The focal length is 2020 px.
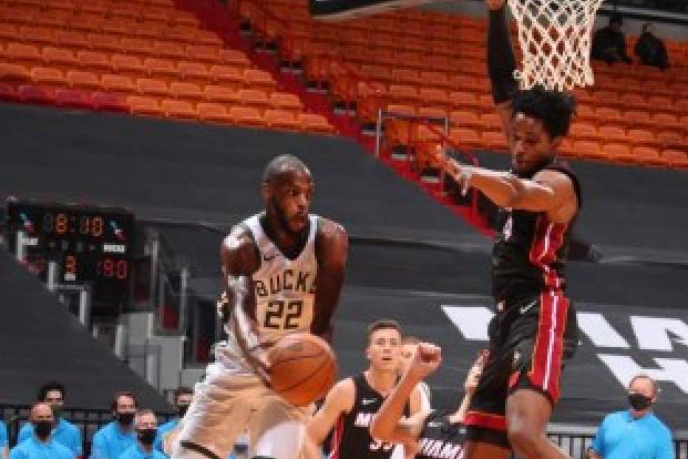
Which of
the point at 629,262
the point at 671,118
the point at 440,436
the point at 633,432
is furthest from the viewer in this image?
the point at 671,118

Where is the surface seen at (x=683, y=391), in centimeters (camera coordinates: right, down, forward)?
(348, 167, 2067)

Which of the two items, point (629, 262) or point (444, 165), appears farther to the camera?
point (629, 262)

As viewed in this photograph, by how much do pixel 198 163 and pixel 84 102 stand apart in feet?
6.32

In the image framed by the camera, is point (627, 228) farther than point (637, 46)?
No

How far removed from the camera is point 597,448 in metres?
16.1

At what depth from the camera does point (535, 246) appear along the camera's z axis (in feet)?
25.4

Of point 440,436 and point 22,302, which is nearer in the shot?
point 440,436

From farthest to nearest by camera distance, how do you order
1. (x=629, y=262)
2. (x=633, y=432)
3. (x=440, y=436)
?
(x=629, y=262), (x=633, y=432), (x=440, y=436)

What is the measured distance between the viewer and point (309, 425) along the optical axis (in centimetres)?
1075

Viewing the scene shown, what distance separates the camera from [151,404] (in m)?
18.8

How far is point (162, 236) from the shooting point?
2140cm

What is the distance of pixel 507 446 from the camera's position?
7.70 m

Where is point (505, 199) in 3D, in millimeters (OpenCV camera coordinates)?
(569, -107, 7104)

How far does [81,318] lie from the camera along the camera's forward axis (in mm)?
20705

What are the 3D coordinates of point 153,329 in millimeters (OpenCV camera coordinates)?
(-1952, 1027, 20637)

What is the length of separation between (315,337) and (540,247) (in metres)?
1.31

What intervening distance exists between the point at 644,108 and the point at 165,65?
292 inches

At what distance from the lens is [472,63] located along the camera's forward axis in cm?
3006

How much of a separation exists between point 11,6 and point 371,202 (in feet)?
20.3

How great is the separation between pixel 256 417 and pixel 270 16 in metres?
20.9

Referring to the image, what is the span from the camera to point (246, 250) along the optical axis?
342 inches

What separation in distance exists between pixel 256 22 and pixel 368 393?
19418 mm
